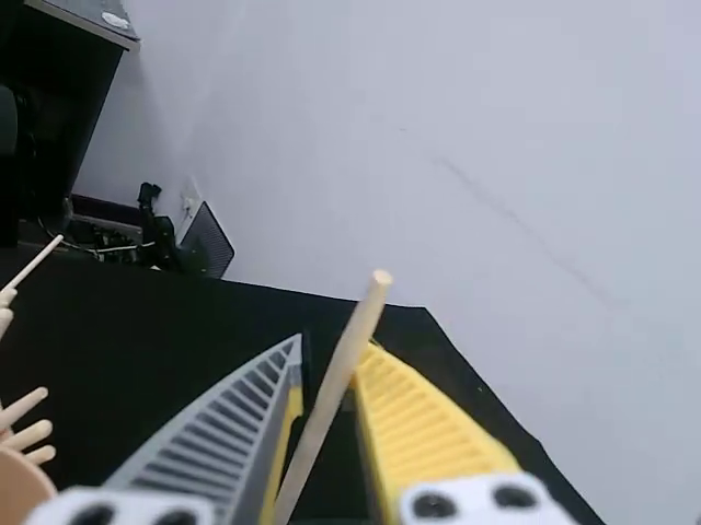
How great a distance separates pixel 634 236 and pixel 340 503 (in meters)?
0.526

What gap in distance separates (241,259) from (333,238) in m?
0.401

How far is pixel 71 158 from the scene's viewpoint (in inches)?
70.01

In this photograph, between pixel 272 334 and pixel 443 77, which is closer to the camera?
pixel 272 334

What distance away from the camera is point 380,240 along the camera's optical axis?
3.372 feet

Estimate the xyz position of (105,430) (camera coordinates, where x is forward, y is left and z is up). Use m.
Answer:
(0.398, 0.185, -0.139)

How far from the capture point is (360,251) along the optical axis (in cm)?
106.8

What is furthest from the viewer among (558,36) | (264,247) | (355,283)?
(264,247)

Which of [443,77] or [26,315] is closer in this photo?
[26,315]

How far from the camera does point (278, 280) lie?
128.3 centimetres

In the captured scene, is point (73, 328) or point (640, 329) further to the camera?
point (640, 329)

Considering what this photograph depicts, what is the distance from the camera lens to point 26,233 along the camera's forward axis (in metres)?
1.621

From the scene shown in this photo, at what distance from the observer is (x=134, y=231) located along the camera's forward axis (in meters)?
1.916

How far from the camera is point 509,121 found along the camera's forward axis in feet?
2.766

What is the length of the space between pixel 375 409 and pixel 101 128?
185.8cm

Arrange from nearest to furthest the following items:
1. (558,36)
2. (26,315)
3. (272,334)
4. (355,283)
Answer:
(26,315)
(272,334)
(558,36)
(355,283)

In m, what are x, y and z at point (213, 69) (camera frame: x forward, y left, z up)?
(1.647, 0.413, 0.618)

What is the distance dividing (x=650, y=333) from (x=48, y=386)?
27.07 inches

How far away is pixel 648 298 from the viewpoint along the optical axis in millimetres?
658

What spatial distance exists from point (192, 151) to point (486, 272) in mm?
1266

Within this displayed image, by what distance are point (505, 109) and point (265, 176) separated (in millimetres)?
720

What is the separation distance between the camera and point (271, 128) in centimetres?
138.9

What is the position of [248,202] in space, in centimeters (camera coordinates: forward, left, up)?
(143.1, 25.9, 15.4)
